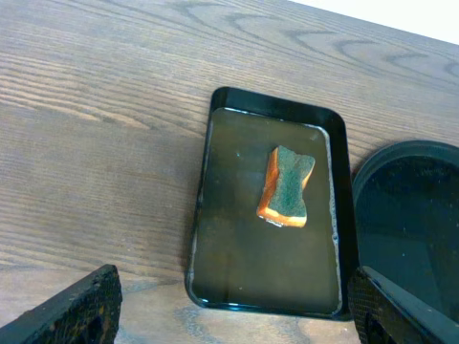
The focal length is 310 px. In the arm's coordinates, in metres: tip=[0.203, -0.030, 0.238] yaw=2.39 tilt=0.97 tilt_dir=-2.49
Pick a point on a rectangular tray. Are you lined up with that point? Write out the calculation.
Rectangular tray: at (268, 268)
Spot straight below the gripper: (175, 320)
Gap right in the picture ≈ 0.097 m
Gap up in the picture ≈ 0.054 m
Picture right, in the arm's axes = (cos(yaw), sin(yaw)) = (cos(2.39), sin(2.39)) = (-0.731, 0.683)
Picture up, in the arm's axes = (-sin(yaw), cos(yaw)) = (-0.683, -0.731)
Move = gap right × picture right + gap up × picture up = 0.097 × (-0.731, 0.683) + 0.054 × (-0.683, -0.731) = (-0.108, 0.027) m
Target = tip + move = (0.203, -0.030) + (-0.108, 0.027) = (0.095, -0.003) m
Distance to move = √((-0.108)² + 0.027²) = 0.111 m
Lined up (within 0.02 m)? 0.111 ≥ 0.02, so no
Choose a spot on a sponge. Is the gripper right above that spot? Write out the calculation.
Sponge: at (281, 209)
Spot straight below the gripper: (175, 320)
Gap right in the picture ≈ 0.107 m
Gap up in the picture ≈ 0.116 m
Picture right, in the arm's axes = (cos(yaw), sin(yaw)) = (cos(2.39), sin(2.39)) = (-0.731, 0.683)
Picture up, in the arm's axes = (-sin(yaw), cos(yaw)) = (-0.683, -0.731)
Move = gap right × picture right + gap up × picture up = 0.107 × (-0.731, 0.683) + 0.116 × (-0.683, -0.731) = (-0.157, -0.012) m
Target = tip + move = (0.203, -0.030) + (-0.157, -0.012) = (0.046, -0.042) m
Distance to move = √((-0.157)² + (-0.012)²) = 0.157 m
Lined up (within 0.02 m)? 0.157 ≥ 0.02, so no
